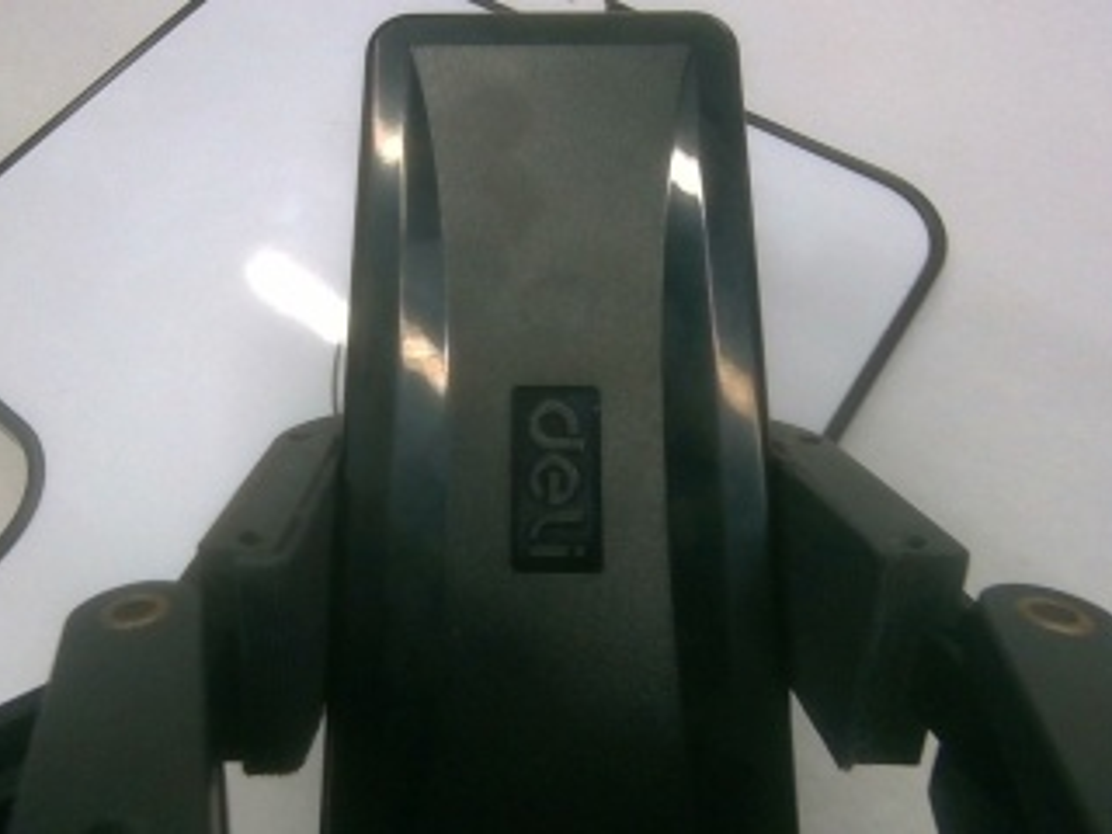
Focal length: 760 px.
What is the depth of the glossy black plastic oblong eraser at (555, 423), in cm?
7.8
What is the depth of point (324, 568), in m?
0.075
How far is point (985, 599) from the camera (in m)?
0.062
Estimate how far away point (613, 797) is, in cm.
7.0
